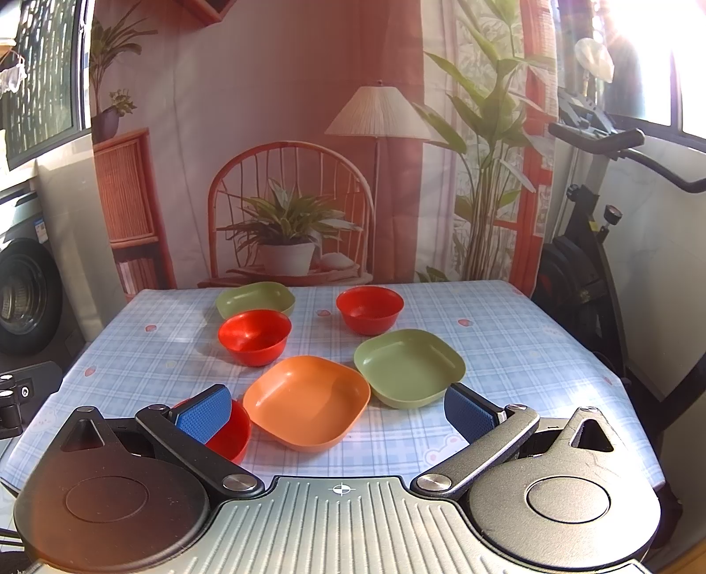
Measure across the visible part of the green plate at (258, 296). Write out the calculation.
True span ≈ 16.1 cm
Edges: (215, 301), (294, 297)
Span in the image = √((294 − 215)² + (301 − 297)²) = 79 px
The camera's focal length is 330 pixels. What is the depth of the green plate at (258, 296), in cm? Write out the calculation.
Distance from the camera = focal length × true span ÷ span in the image = 330 × 16.1 ÷ 79 = 67.3 cm
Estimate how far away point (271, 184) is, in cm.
72.9
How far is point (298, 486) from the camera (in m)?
0.06
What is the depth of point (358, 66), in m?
0.59
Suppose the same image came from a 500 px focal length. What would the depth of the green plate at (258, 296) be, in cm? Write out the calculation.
Distance from the camera = focal length × true span ÷ span in the image = 500 × 16.1 ÷ 79 = 101.9 cm
